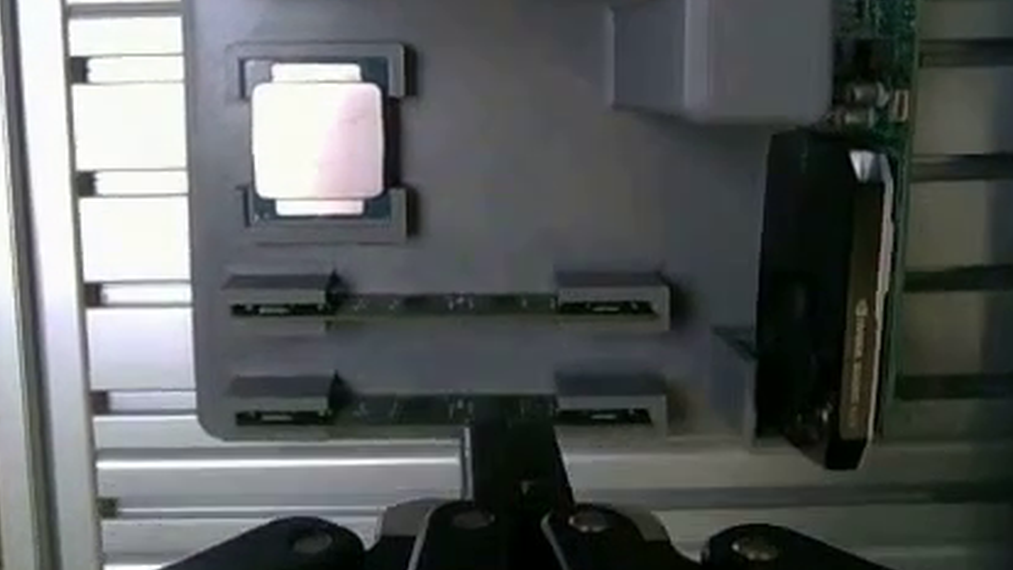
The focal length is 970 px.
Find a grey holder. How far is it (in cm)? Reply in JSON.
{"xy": [485, 135], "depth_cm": 32.7}
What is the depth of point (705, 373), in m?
0.333
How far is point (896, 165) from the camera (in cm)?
25.3
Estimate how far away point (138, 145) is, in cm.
33.7
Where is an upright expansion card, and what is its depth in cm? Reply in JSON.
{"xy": [840, 201], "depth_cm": 25.8}
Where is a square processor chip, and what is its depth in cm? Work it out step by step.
Location: (319, 135)
Edge pixels: (253, 148), (385, 148)
Span in pixels = 385 - 253 = 132 px
Physical span: about 4.3 cm
Distance from the camera = focal length * physical span / span in pixels = 970 * 4.3 / 132 = 31.6 cm
